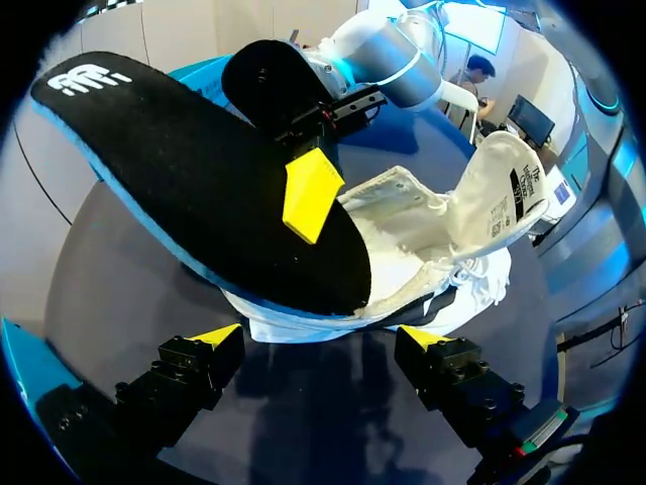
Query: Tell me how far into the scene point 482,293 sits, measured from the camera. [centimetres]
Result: 14.4 centimetres
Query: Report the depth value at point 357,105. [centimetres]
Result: 12.5 centimetres
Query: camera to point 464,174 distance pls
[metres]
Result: 0.116 metres
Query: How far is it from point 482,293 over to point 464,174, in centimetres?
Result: 10.3 centimetres
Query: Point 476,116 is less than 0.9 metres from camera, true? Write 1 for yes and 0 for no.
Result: 0
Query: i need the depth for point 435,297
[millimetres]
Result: 135 millimetres
